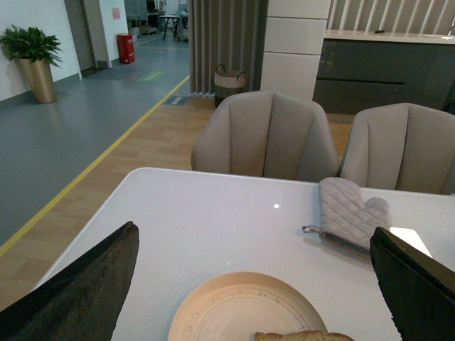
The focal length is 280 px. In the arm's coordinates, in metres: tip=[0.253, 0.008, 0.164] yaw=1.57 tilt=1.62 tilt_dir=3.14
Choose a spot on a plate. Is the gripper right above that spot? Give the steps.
Plate: at (234, 306)
Going straight down, the gripper lands: below the image
Offset right in the image ≈ 0.014 m
Offset up in the image ≈ 0.220 m
Image right, in the arm's axes = (cos(yaw), sin(yaw)) = (cos(1.57), sin(1.57)) = (0.001, 1.000)
Image up, in the arm's axes = (-sin(yaw), cos(yaw)) = (-1.000, 0.001)
Move = offset right × image right + offset up × image up = 0.014 × (0.001, 1.000) + 0.220 × (-1.000, 0.001) = (-0.220, 0.014) m
Target = tip + move = (0.253, 0.008) + (-0.220, 0.014) = (0.033, 0.022) m
Length of the move = √((-0.220)² + 0.014²) = 0.220 m
Lined up (within 0.02 m)? 0.220 ≥ 0.02, so no
